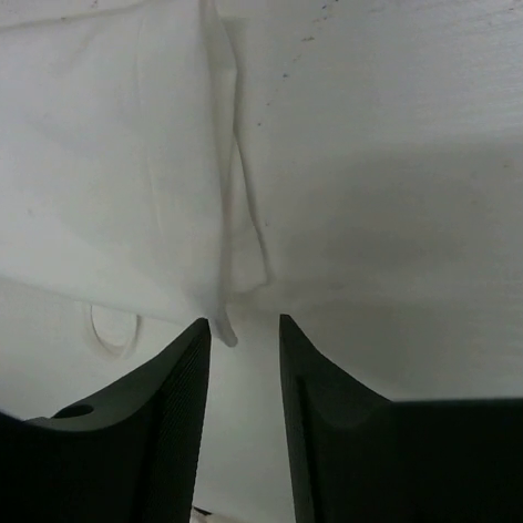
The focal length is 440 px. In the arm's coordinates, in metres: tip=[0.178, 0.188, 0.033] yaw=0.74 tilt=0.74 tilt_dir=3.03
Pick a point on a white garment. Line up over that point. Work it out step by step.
White garment: pixel (72, 168)
Spot straight below the gripper: (270, 306)
Offset right in the picture ≈ -0.097 m
Offset up in the picture ≈ 0.048 m
Picture right, in the arm's axes = (cos(yaw), sin(yaw)) = (cos(0.74), sin(0.74)) = (0.738, 0.674)
Picture up, in the arm's axes = (-sin(yaw), cos(yaw)) = (-0.674, 0.738)
Move = offset right * picture right + offset up * picture up = -0.097 * (0.738, 0.674) + 0.048 * (-0.674, 0.738) = (-0.104, -0.030) m
New position = tip + move = (0.178, 0.188) + (-0.104, -0.030) = (0.074, 0.158) m
Length of the move = sqrt((-0.104)^2 + (-0.030)^2) = 0.108 m
Lined up before the move (within 0.02 m)? 0.108 >= 0.02, so no
